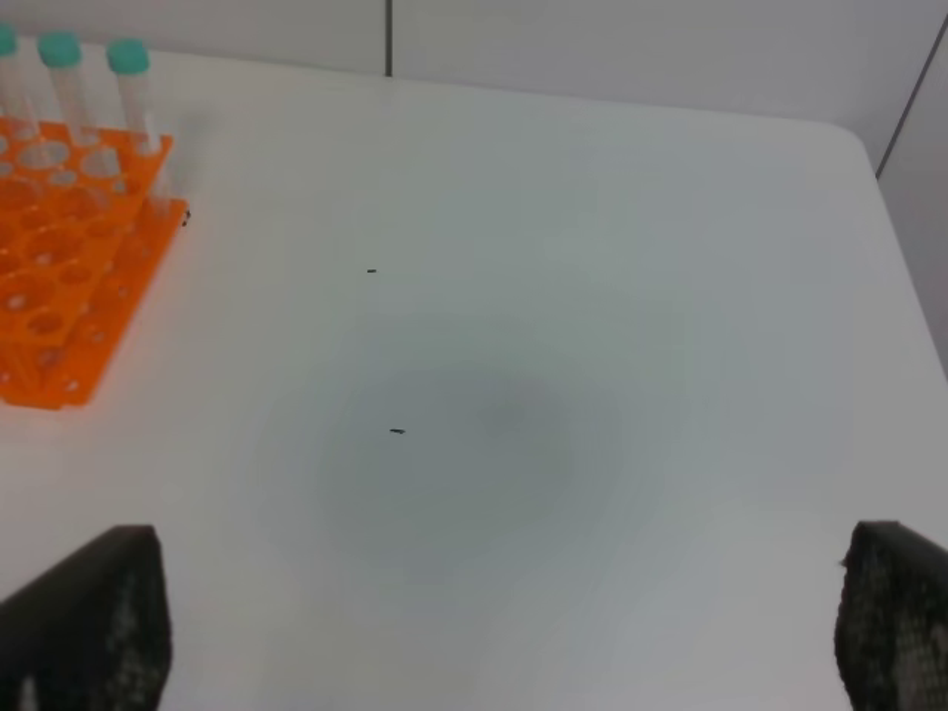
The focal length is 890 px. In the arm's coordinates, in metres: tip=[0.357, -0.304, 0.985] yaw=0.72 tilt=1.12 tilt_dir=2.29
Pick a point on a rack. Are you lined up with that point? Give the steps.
Rack: pixel (67, 295)
Spot straight below the gripper: below the image
Offset right in the image ≈ -0.206 m
Offset up in the image ≈ 0.267 m
Image right, in the arm's axes = (cos(yaw), sin(yaw)) = (cos(0.72), sin(0.72)) = (0.752, 0.659)
Image up, in the arm's axes = (-sin(yaw), cos(yaw)) = (-0.659, 0.752)
Move = offset right · image right + offset up · image up = -0.206 · (0.752, 0.659) + 0.267 · (-0.659, 0.752) = (-0.331, 0.065) m
Target = tip + move = (0.357, -0.304) + (-0.331, 0.065) = (0.026, -0.239) m
Distance to move = √((-0.331)² + 0.065²) = 0.337 m
Lined up (within 0.02 m)? 0.337 ≥ 0.02, so no
